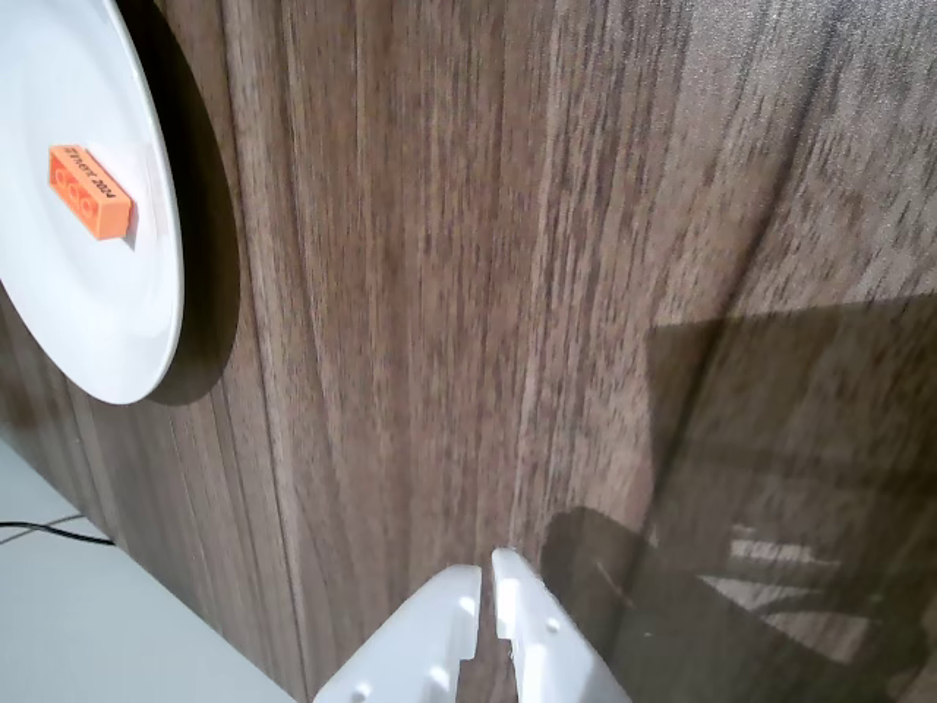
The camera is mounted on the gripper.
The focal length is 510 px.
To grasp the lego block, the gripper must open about 0.7 inches.
